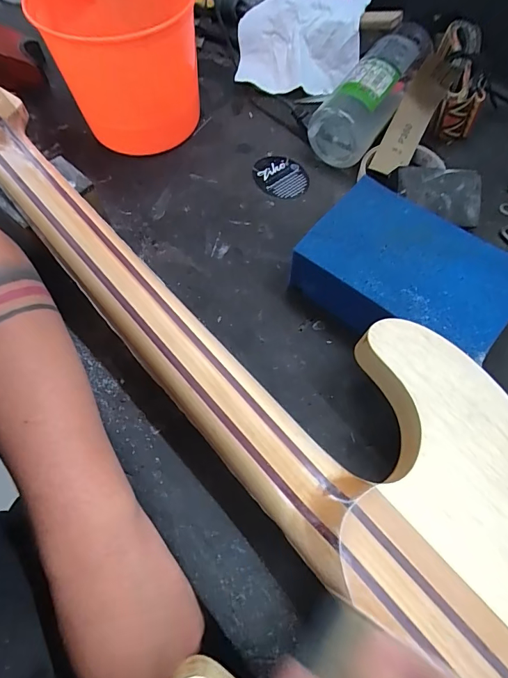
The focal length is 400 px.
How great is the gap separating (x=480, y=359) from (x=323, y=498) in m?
0.145

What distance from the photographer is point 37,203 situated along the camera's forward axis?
1.064 ft

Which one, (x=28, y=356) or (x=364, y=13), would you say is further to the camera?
(x=364, y=13)

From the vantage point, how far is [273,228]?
1.312 ft

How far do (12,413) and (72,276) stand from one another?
11.5 centimetres

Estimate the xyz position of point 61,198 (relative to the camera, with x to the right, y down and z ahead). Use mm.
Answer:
(-156, -114, 324)

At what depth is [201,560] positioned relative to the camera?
0.279 m

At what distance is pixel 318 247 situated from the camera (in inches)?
12.49

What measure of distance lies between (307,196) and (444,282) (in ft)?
0.580

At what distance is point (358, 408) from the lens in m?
0.321

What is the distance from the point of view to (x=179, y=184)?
0.428 metres

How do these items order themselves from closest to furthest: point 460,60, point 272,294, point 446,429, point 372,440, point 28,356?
point 446,429, point 28,356, point 372,440, point 272,294, point 460,60

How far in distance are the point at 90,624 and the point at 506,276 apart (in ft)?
1.208

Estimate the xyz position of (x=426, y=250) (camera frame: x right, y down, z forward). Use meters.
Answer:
(0.136, -0.070, 0.314)

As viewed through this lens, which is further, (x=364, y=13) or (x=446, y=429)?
(x=364, y=13)

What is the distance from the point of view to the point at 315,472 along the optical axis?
0.252 meters

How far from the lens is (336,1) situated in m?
0.458

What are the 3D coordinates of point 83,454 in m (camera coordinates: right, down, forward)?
(-0.113, 0.076, 0.265)

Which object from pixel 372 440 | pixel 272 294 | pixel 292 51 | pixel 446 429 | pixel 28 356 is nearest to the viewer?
pixel 446 429

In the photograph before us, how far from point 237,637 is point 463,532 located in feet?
0.521

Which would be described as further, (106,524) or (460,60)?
(460,60)

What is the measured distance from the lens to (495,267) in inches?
12.05

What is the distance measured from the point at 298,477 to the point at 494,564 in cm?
11.6
